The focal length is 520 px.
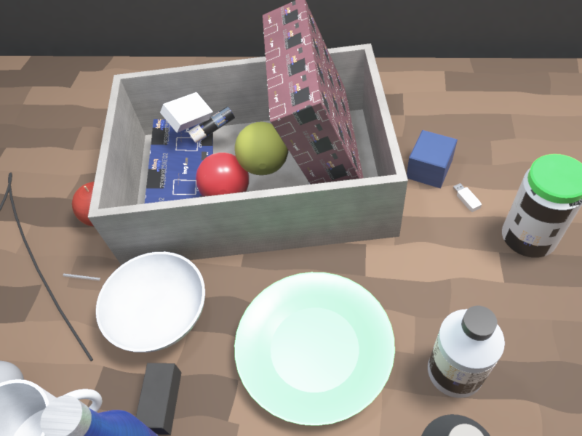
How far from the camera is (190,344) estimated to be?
64.6 centimetres

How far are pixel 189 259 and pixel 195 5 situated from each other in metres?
0.481

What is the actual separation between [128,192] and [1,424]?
0.324 metres

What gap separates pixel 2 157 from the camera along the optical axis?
0.866 metres

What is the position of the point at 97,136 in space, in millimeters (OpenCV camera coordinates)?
(-322, -137, 875)

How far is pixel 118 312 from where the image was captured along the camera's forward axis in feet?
2.181

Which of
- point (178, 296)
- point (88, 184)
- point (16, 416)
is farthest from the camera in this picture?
point (88, 184)

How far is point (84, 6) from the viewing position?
95.4 cm

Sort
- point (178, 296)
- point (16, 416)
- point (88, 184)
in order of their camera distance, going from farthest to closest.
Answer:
point (88, 184)
point (178, 296)
point (16, 416)

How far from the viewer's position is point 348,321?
2.103 feet

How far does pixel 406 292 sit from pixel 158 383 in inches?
12.47

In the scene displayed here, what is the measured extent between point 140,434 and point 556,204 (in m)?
0.488

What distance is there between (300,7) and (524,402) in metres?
0.534

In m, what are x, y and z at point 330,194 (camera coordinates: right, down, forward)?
(0.047, -0.028, 0.623)

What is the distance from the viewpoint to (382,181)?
0.615m

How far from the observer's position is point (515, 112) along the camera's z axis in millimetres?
824

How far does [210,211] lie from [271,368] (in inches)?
7.88

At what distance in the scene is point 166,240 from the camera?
67.4 cm

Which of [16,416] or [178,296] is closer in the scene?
[16,416]

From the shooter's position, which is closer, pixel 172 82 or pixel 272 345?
pixel 272 345

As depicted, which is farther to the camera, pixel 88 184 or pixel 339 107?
pixel 88 184

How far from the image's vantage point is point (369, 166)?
78.3 centimetres

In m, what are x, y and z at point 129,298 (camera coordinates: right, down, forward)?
(-0.209, 0.104, 0.680)
